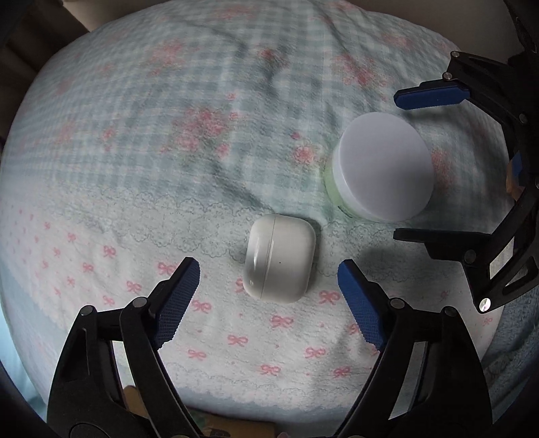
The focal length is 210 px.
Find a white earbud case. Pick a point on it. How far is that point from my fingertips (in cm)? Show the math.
Where the fingertips would meet: pixel (269, 260), depth ~ 13.1 cm
White earbud case: pixel (279, 257), depth ~ 12.6 cm
Forward = object depth - fingertip depth = 12.6 - 13.1 = -0.5 cm
Right of the fingertips ~ 0.6 cm
Down from the fingertips ~ -0.3 cm
Distance = sqrt(forward**2 + right**2 + down**2) = sqrt((-0.5)**2 + 0.6**2 + (-0.3)**2) = 0.8 cm
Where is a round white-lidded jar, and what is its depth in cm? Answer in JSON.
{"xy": [384, 166], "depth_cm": 10.3}
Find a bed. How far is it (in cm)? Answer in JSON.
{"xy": [209, 111], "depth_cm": 14.7}
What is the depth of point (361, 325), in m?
0.076
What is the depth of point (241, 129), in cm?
14.6
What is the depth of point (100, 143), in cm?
14.2
